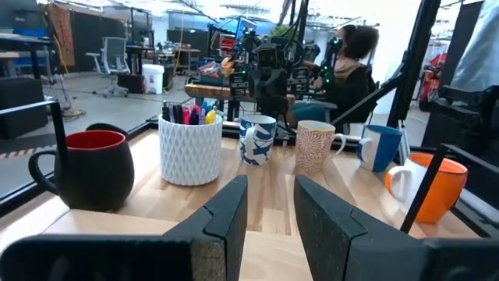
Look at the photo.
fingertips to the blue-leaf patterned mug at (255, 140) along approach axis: 0.425 meters
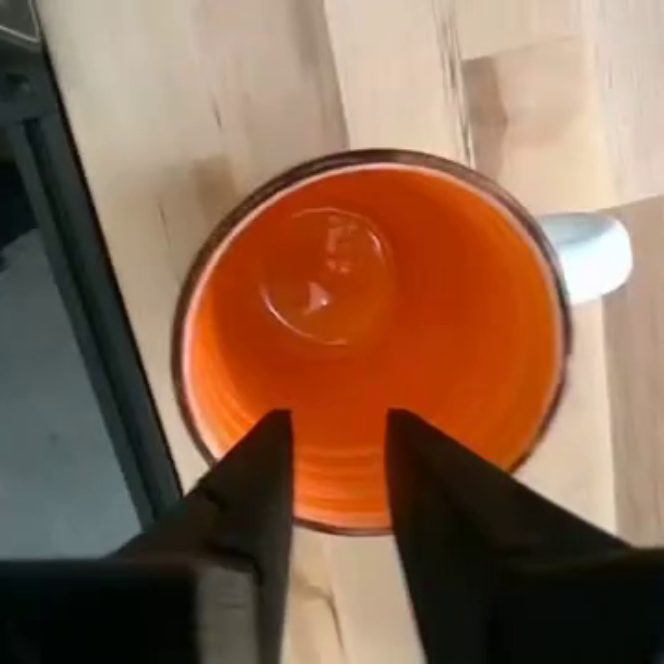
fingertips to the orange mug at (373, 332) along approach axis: 0.114 meters
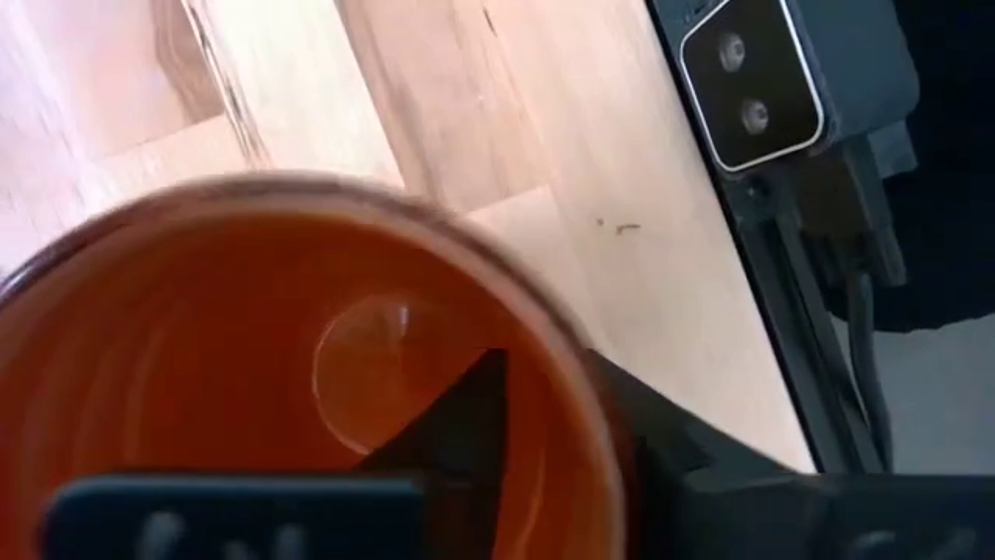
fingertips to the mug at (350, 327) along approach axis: 0.040 meters
